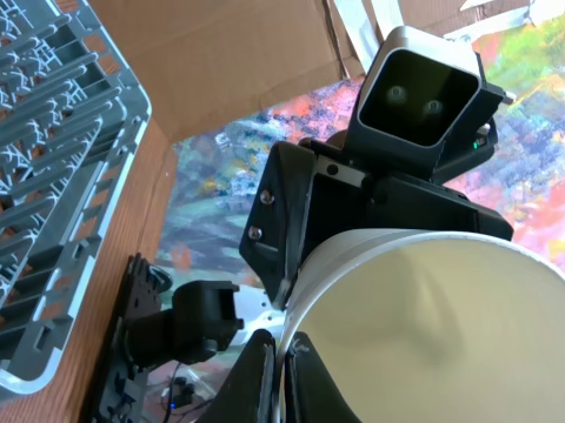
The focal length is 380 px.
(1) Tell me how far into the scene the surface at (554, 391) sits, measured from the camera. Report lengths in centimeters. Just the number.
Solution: 10.3
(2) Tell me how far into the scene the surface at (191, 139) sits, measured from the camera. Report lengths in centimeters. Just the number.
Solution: 92.4
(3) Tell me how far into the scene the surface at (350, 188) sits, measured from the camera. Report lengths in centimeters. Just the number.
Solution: 20.8
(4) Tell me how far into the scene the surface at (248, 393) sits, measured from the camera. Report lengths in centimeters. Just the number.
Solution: 6.3
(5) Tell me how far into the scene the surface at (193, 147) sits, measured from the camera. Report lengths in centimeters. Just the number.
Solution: 93.9
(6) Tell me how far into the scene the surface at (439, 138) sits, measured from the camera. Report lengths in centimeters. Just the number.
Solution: 18.4
